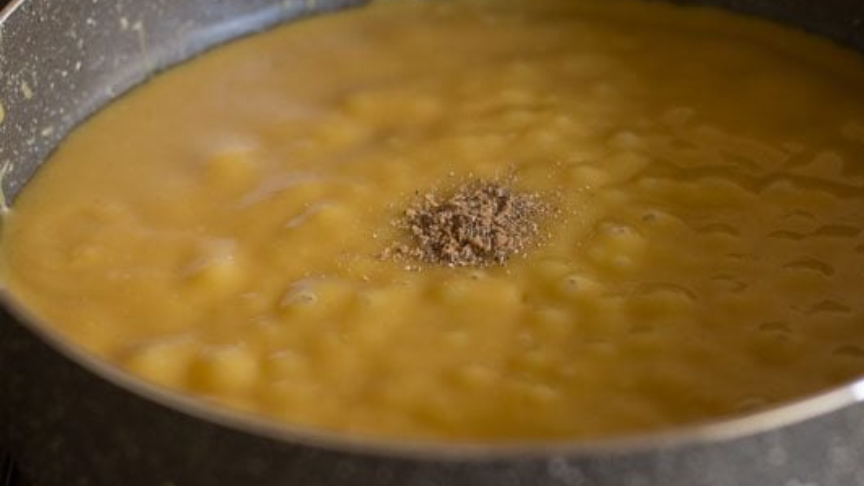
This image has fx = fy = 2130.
Tell me the actual length of the ground spice at pixel column 470, row 226. (Unit: m) A rough figure will do. -> 0.04 meters
How much distance separates the camera from the ground spice at pixel column 470, row 226 (m)? A rough figure will do. -> 0.54 meters
